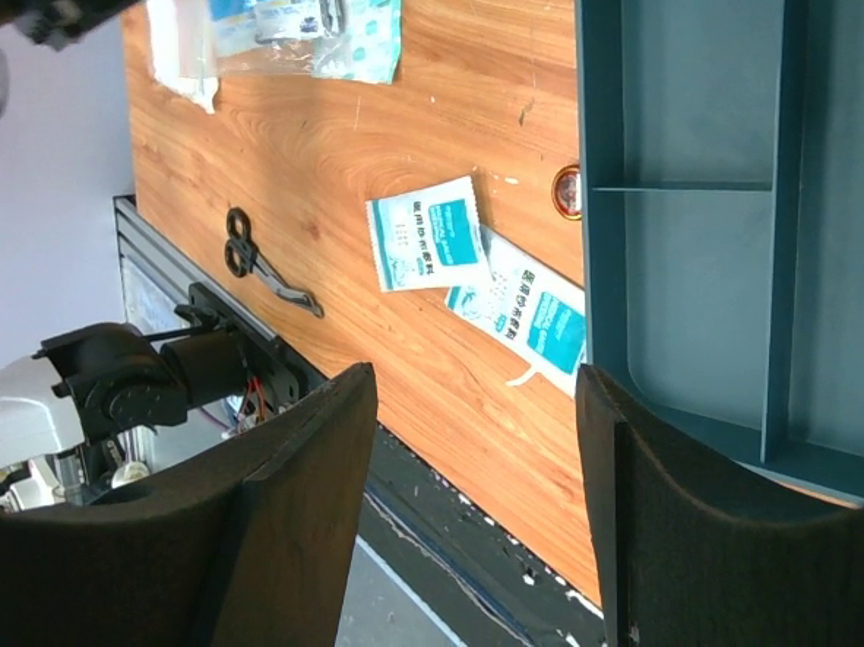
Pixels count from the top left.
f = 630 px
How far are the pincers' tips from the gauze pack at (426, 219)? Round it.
23 centimetres
